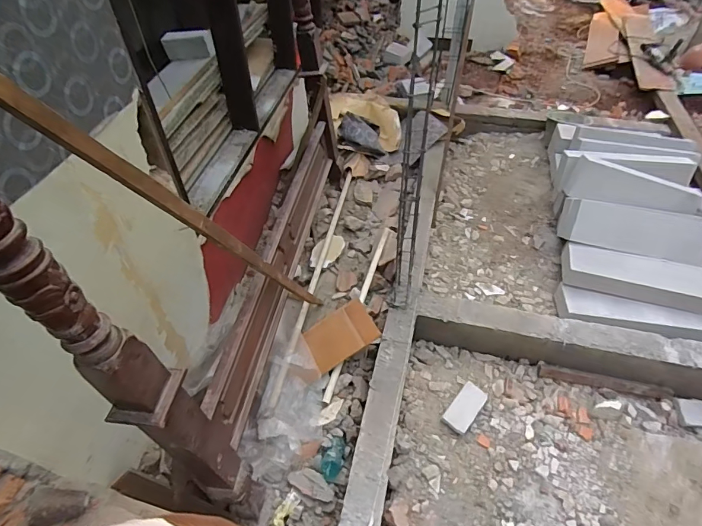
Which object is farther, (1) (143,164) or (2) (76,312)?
(1) (143,164)

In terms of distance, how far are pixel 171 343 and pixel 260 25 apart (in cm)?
177.7

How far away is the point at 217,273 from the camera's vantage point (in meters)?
1.850

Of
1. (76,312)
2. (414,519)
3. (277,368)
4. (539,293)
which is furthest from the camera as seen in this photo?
(539,293)

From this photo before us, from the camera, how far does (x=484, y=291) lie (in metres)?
2.121

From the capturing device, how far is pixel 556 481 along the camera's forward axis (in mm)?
1559

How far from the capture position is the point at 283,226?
5.640ft

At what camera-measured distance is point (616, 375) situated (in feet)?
5.889

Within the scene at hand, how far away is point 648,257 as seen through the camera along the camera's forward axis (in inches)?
74.16

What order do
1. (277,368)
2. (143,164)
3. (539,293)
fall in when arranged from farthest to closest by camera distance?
(539,293)
(277,368)
(143,164)

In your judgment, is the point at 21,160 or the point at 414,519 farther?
the point at 414,519

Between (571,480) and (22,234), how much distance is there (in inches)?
71.69

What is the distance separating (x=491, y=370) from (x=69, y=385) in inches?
61.71

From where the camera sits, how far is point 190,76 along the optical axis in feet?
5.645

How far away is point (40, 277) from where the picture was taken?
63.1 centimetres

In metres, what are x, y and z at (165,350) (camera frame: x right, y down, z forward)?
(-0.668, 0.316, 1.498)

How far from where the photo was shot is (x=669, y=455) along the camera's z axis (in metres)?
1.646

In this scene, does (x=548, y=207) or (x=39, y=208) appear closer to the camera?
(x=39, y=208)

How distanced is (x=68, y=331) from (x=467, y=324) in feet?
4.913

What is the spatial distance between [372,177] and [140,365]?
2106mm

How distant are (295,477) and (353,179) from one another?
1751 millimetres

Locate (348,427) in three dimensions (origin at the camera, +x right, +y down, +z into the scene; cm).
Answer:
(-1.1, 65.8, 167.5)

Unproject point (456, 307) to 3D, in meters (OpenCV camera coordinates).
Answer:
(0.476, 0.199, 1.894)
